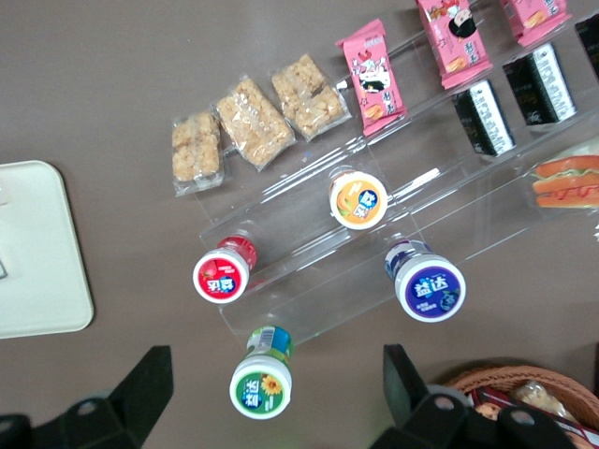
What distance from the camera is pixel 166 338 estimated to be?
0.570 metres

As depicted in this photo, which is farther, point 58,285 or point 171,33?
point 58,285

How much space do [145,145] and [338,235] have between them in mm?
306

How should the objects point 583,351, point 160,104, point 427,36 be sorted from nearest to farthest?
point 427,36
point 160,104
point 583,351

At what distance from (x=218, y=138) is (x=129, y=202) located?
0.173 m

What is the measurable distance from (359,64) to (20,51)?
0.471 metres

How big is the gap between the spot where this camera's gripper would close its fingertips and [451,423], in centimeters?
8.2

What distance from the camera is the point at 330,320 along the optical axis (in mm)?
554

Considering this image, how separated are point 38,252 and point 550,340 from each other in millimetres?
794

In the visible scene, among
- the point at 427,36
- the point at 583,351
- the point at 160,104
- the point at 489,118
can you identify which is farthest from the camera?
the point at 583,351

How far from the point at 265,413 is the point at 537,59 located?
1.365ft

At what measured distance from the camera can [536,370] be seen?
0.502 metres

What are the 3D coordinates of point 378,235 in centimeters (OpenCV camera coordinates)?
(10.8, 1.5, 52.3)

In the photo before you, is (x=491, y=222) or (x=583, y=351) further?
(x=583, y=351)

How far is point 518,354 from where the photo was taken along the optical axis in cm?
55.0

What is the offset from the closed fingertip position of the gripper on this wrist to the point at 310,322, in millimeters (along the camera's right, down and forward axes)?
(20, 97, 401)

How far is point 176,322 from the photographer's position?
56.4cm

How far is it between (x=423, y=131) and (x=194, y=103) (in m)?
0.320

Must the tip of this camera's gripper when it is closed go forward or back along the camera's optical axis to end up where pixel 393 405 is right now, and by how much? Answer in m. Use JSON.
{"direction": "back", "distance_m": 0.033}

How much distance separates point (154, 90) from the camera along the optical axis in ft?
1.643

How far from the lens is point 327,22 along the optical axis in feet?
1.559

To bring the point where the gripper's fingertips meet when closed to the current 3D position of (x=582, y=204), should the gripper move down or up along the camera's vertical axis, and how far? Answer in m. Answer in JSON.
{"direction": "up", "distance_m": 0.072}

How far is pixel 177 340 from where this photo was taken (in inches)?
22.42

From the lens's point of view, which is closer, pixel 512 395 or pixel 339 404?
pixel 512 395

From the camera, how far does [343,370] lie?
56.8 centimetres

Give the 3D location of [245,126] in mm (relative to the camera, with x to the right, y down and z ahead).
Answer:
(-76, -128, 470)

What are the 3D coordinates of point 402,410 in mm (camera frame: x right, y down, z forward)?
(30, 57, 109)
